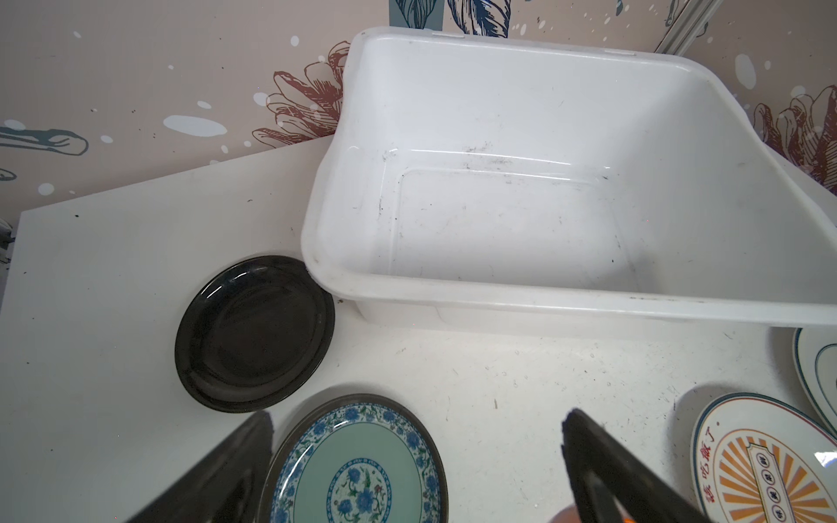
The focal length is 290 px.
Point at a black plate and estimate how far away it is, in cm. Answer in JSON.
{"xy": [257, 324], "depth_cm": 30.9}
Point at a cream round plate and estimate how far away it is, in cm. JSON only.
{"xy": [763, 453], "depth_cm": 28.9}
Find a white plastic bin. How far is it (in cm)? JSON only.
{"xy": [539, 180], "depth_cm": 44.0}
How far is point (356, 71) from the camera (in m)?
0.30
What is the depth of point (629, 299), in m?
0.20
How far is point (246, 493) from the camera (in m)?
0.08
